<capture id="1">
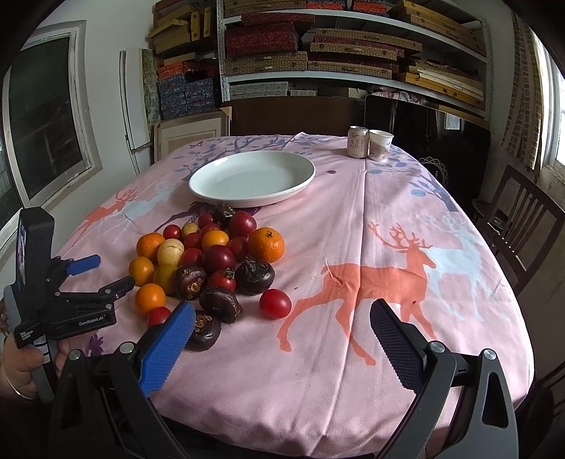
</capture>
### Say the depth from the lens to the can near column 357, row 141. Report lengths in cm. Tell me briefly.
The depth is 55.0 centimetres.

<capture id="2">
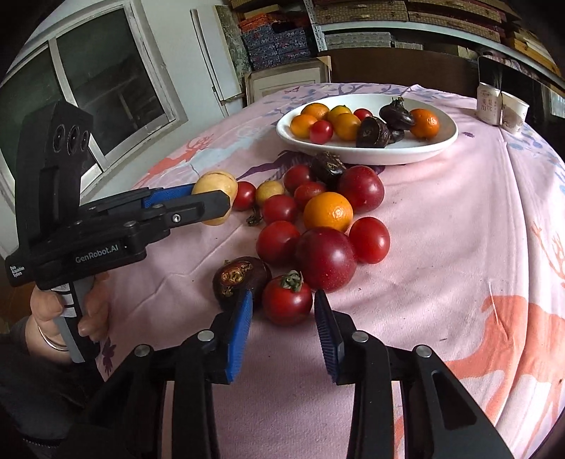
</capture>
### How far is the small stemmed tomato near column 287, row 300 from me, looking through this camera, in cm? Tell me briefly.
Close to 11.0 centimetres.

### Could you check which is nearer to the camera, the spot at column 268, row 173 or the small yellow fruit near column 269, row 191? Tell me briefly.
The small yellow fruit near column 269, row 191 is closer.

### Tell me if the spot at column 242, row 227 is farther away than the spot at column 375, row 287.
Yes.

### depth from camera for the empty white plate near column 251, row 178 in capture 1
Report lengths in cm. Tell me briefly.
About 46.1 centimetres.

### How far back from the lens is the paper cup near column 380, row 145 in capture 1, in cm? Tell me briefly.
It's about 52.4 centimetres away.

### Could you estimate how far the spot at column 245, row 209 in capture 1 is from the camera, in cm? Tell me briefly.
About 37.2 centimetres.

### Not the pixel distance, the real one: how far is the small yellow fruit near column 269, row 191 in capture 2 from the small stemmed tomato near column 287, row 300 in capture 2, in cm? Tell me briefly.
Around 11.4 centimetres.

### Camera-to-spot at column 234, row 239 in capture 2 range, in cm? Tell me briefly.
I'd say 19.0 centimetres.

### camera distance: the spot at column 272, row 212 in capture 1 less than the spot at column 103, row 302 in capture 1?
No.

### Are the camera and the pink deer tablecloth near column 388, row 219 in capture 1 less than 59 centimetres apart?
Yes.

